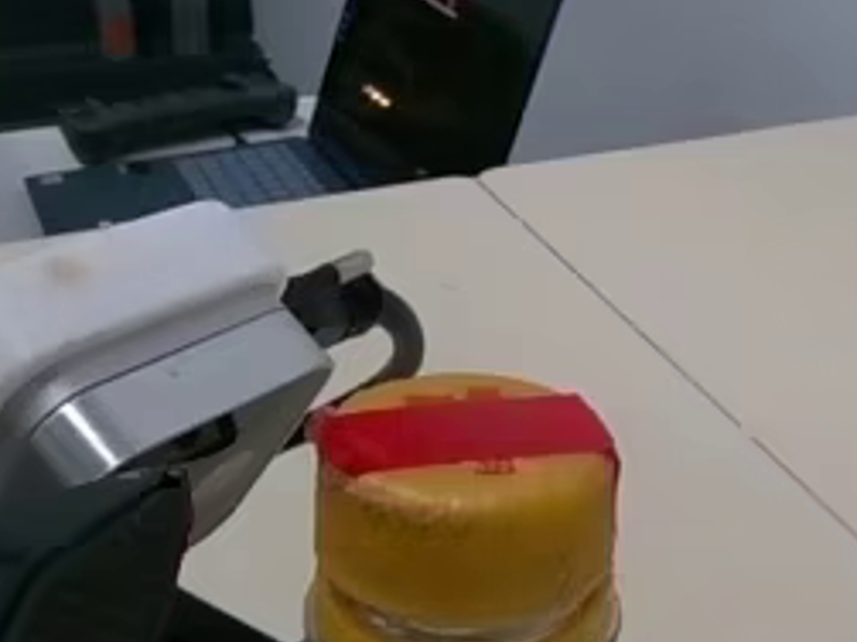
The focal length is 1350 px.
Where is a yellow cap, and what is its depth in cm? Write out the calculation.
Pixel: (466, 568)
Opposite edges: (319, 541), (612, 541)
Apparent size = 612 - 319 = 293 px
Real size ~ 2.4 cm
Depth = focal length * real size / apparent size = 1350 * 2.4 / 293 = 11.1 cm
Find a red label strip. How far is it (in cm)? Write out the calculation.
Pixel: (496, 431)
Opposite edges: (315, 440), (605, 429)
Apparent size = sqrt((605 - 315)**2 + (440 - 429)**2) = 290 px
Real size ~ 2.4 cm
Depth = focal length * real size / apparent size = 1350 * 2.4 / 290 = 11.2 cm
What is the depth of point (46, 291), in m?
0.133
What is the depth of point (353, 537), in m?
0.108
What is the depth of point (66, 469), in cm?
12.7
